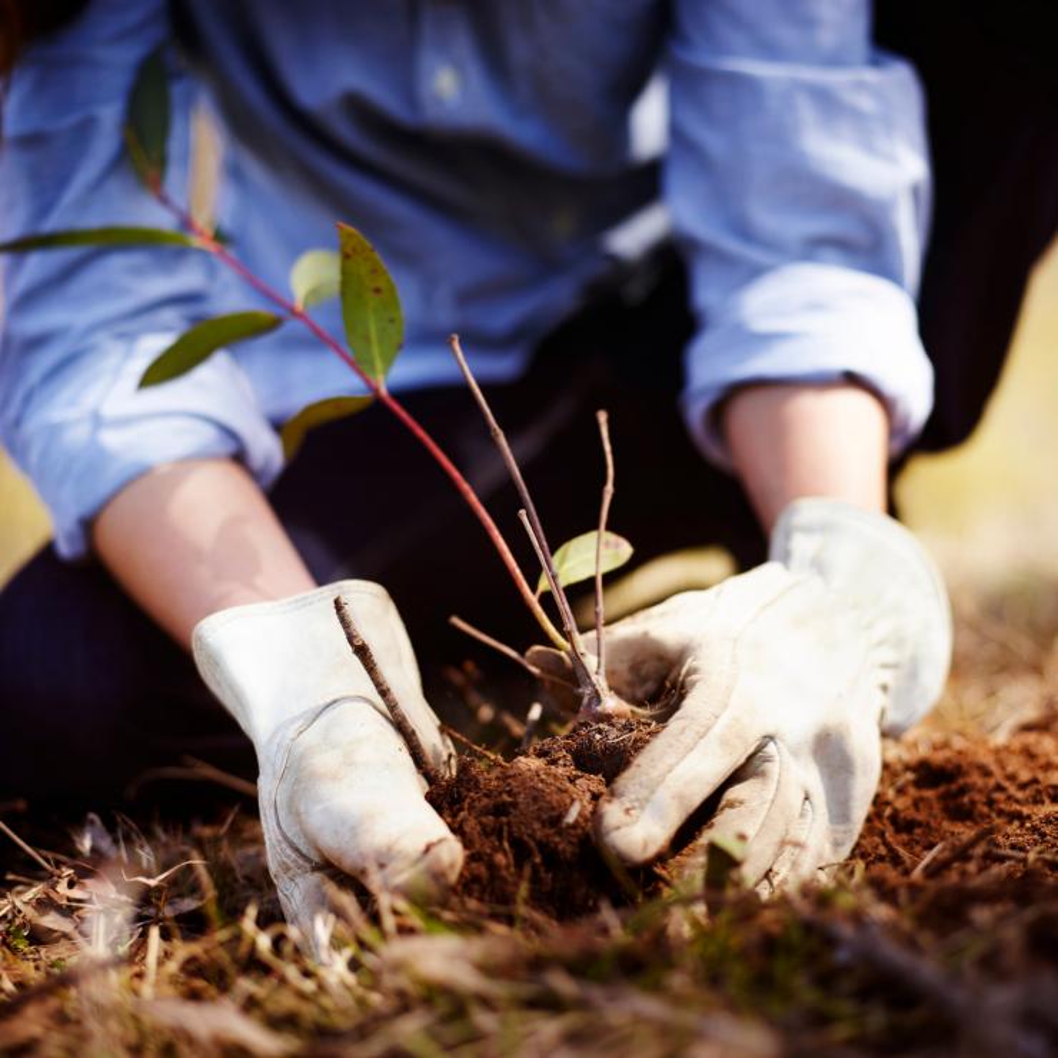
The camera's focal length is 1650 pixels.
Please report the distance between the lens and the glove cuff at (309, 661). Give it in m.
0.74 m

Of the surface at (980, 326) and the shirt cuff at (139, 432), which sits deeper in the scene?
the surface at (980, 326)

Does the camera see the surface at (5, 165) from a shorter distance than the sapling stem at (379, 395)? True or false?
false

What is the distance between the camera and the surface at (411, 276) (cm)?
110 cm

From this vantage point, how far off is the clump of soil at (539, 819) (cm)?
66 cm

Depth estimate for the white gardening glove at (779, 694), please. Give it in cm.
73 cm

